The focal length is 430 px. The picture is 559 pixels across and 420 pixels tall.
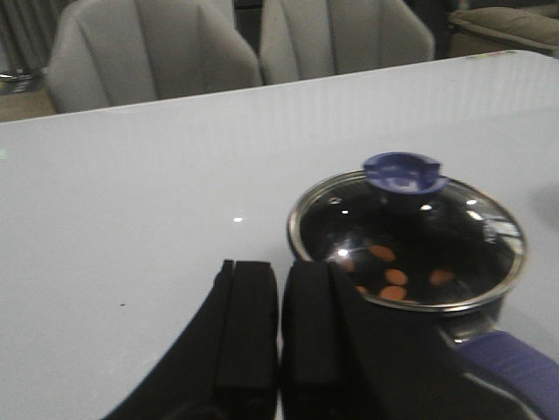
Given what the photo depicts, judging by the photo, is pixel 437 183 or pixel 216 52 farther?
pixel 216 52

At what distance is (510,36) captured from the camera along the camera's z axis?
1621 mm

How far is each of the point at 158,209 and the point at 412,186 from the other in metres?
0.328

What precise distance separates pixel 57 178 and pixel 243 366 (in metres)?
0.612

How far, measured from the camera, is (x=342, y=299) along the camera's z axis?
3.61 inches

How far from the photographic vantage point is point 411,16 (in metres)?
1.152

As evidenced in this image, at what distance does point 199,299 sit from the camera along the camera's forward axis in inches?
15.63

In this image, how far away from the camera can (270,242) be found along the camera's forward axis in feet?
1.524

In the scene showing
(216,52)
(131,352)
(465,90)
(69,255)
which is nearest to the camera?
(131,352)

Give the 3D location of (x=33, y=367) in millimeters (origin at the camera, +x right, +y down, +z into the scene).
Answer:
(-195, 140, 342)

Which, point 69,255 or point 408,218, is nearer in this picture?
point 408,218

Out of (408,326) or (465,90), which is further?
(465,90)

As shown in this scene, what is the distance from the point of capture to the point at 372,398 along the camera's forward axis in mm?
65

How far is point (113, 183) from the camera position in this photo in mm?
587

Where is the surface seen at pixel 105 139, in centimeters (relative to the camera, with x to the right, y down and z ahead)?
(-28.8, -8.4, 70.9)

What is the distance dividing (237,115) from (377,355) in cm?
72.8

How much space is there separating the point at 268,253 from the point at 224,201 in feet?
0.383

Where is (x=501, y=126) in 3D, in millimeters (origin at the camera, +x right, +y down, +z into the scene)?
(356, -103, 693)

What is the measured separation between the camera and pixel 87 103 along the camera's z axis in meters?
0.983

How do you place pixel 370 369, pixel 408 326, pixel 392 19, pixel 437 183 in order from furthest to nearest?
pixel 392 19 > pixel 437 183 > pixel 408 326 > pixel 370 369

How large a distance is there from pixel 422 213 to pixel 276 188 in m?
0.270

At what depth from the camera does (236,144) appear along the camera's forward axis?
2.217 feet

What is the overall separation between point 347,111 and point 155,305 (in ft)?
1.672
